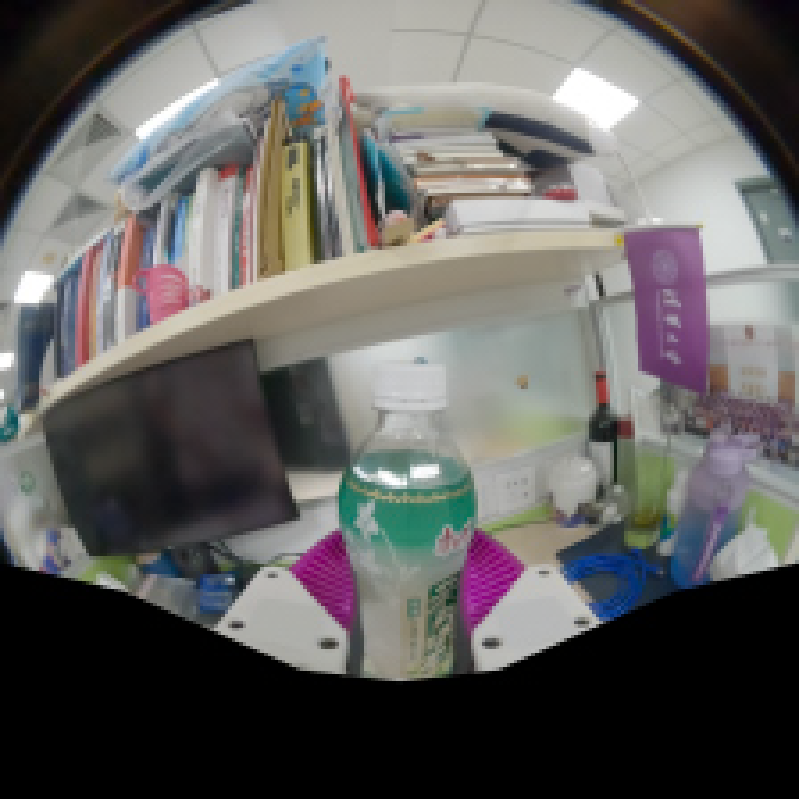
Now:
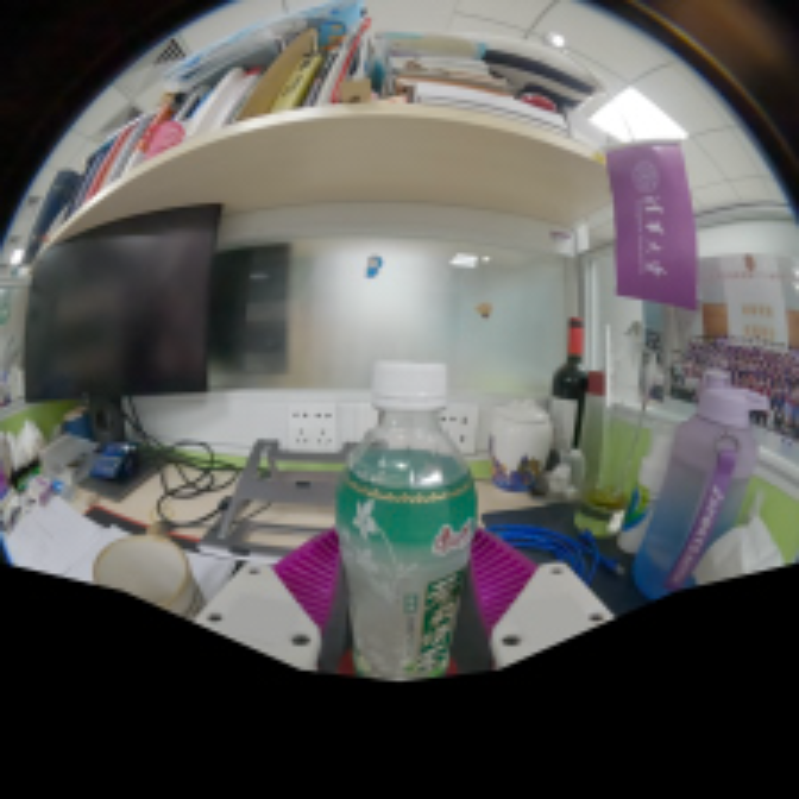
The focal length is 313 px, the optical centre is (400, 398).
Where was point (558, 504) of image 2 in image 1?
[608, 528]
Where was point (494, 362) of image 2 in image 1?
[536, 422]
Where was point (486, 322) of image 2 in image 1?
[526, 392]
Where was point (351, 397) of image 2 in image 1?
hidden
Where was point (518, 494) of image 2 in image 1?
[577, 527]
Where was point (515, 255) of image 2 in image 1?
[537, 320]
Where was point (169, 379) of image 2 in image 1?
[257, 516]
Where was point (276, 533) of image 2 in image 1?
hidden
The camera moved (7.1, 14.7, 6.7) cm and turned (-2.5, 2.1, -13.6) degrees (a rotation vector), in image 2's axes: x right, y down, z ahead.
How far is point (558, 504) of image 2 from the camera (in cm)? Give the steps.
Match in image 1: (608, 528)
Lens distortion: too large to triangulate
Depth by eye: about 40.8 cm
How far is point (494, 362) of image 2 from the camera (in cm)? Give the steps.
Match in image 1: (536, 422)
Lens distortion: too large to triangulate
Depth by eye: about 52.7 cm
